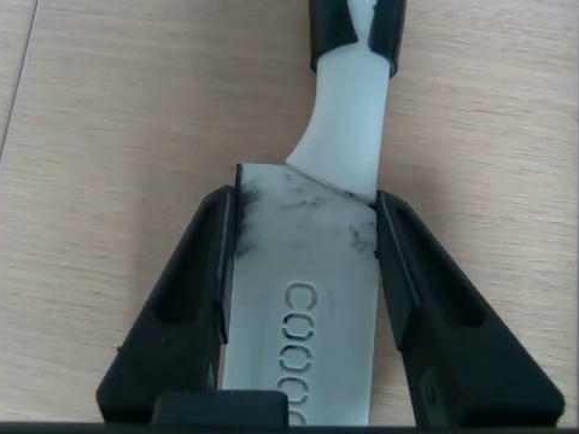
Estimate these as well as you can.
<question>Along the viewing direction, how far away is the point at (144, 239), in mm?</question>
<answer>roughly 135 millimetres</answer>
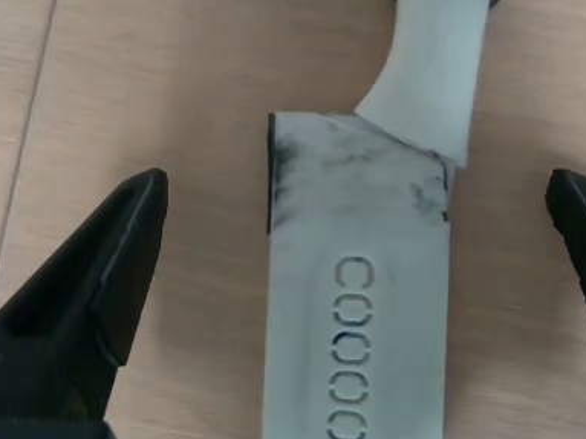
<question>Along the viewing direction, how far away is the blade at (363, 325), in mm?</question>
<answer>roughly 124 millimetres</answer>
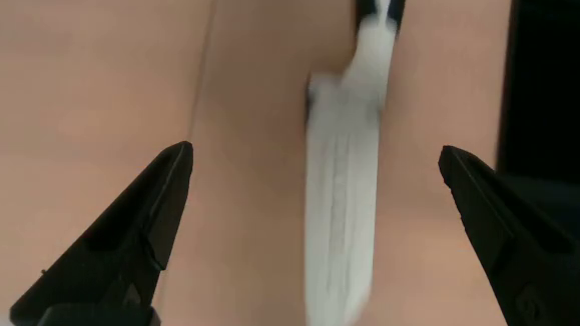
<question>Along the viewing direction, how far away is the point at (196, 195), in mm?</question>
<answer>roughly 215 millimetres</answer>
